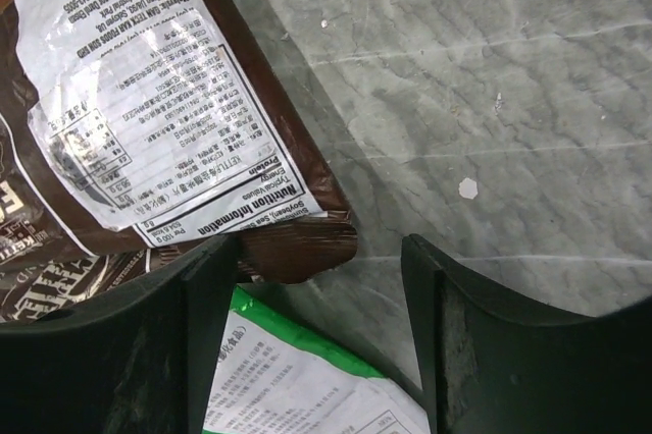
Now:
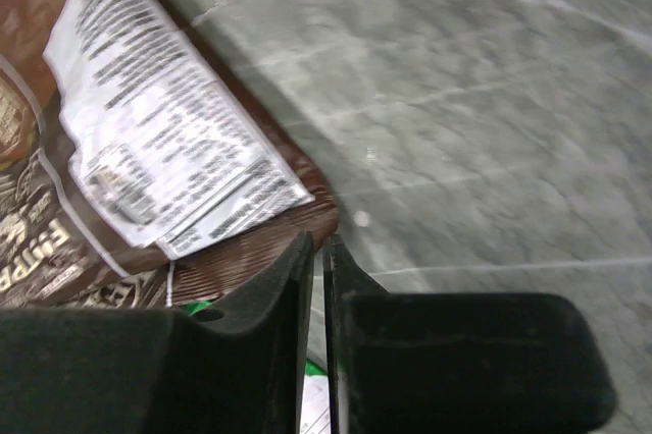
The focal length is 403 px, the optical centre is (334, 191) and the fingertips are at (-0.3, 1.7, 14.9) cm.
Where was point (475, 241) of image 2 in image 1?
[620, 228]
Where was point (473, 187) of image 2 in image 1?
[635, 158]
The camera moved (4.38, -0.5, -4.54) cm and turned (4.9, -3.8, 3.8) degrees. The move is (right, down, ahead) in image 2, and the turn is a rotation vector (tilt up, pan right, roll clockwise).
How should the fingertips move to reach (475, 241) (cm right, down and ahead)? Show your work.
In image 1: (620, 228)
Lens distortion: small
With the camera's turn undone = (620, 228) rotated by (-4.9, 3.8, -3.8) degrees = (669, 245)
Parallax in x = 669 - 475 = 194 px
Pixels from centre = 669 - 334 = 335 px
Depth = (focal length * move right - pixels from centre * move ahead) / parallax = (403 * 4.38 - 335 * (-4.54)) / 194 = (1765.14 - (-1520.9)) / 194 = 3286.04 / 194 = 16.9 cm
Right of the camera = (x - centre x) * depth / focal length = (475 - 334) * 16.9 / 403 = 5.9 cm
Down from the camera = (y - centre y) * depth / focal length = (241 - 191) * 16.9 / 403 = 2.1 cm
Offset = (right, down, depth) - fingertips = (5.9, 2.1, 16.9) - (-0.3, 1.7, 14.9) = (6.2, 0.4, 2.0) cm
Between the fingers? no
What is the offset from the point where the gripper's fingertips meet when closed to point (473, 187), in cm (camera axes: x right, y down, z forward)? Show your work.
In image 1: (635, 158)
Lens distortion: small
With the camera's turn undone = (635, 158) rotated by (-4.9, 3.8, -3.8) degrees = (675, 170)
Parallax in x = 675 - 473 = 202 px
Pixels from centre = 675 - 334 = 341 px
Depth = (focal length * move right - pixels from centre * move ahead) / parallax = (403 * 4.38 - 341 * (-4.54)) / 202 = (1765.14 - (-1548.14)) / 202 = 3313.28 / 202 = 16.4 cm
Right of the camera = (x - centre x) * depth / focal length = (473 - 334) * 16.4 / 403 = 5.7 cm
Down from the camera = (y - centre y) * depth / focal length = (187 - 191) * 16.4 / 403 = -0.2 cm
Offset = (right, down, depth) - fingertips = (5.7, -0.2, 16.4) - (-0.3, 1.7, 14.9) = (6.0, -1.9, 1.5) cm
Between the fingers? no
